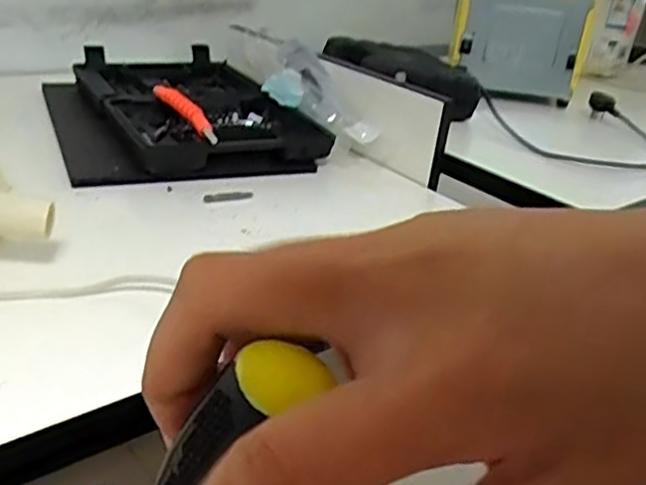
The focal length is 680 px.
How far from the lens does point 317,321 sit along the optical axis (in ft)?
0.442

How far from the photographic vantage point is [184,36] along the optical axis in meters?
1.118

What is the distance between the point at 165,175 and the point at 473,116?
1.635 ft

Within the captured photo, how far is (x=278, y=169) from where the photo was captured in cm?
70.2

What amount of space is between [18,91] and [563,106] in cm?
79.6

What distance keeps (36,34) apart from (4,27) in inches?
1.75

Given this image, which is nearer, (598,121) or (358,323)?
(358,323)

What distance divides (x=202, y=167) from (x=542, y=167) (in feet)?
1.481

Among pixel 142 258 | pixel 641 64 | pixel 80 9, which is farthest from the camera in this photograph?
pixel 641 64

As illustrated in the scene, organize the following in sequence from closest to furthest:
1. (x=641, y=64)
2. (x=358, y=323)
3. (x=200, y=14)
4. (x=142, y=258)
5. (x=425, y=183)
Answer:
(x=358, y=323) → (x=142, y=258) → (x=425, y=183) → (x=200, y=14) → (x=641, y=64)

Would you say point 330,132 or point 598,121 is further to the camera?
point 598,121

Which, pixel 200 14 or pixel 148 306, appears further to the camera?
pixel 200 14

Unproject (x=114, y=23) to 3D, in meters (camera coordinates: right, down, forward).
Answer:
(-0.309, -0.325, 1.002)

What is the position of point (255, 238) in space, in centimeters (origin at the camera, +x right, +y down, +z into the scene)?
(-5.9, -0.4, 59.8)

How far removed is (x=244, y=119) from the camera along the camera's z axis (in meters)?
0.782

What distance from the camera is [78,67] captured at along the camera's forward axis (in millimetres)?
876

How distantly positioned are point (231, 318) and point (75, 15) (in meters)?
0.923

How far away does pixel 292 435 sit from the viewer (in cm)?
11.4

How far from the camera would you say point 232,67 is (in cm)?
94.5

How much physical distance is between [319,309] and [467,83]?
876 millimetres

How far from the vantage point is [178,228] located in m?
0.623

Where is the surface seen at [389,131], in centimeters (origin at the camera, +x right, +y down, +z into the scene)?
(7.4, -12.3, 75.3)

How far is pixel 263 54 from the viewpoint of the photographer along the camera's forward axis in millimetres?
829
